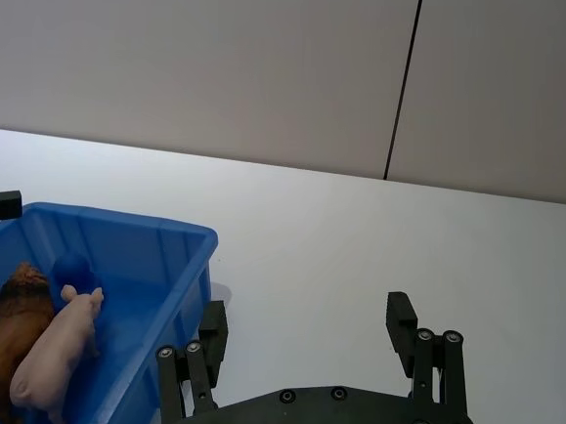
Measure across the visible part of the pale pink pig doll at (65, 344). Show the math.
Actual size ≈ 7.7 cm
Edge pixels: (36, 407), (89, 294)
Size in pixels = √((89 - 36)² + (407 - 294)²) = 125 px
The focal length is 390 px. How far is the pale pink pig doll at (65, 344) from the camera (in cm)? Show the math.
Distance from the camera = focal length · actual size / size in pixels = 390 · 7.7 / 125 = 24.0 cm
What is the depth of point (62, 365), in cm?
23.8
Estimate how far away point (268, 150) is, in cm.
55.8
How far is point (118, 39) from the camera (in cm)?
50.8
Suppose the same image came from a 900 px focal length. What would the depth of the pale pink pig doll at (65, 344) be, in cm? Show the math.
Distance from the camera = focal length · actual size / size in pixels = 900 · 7.7 / 125 = 55.4 cm
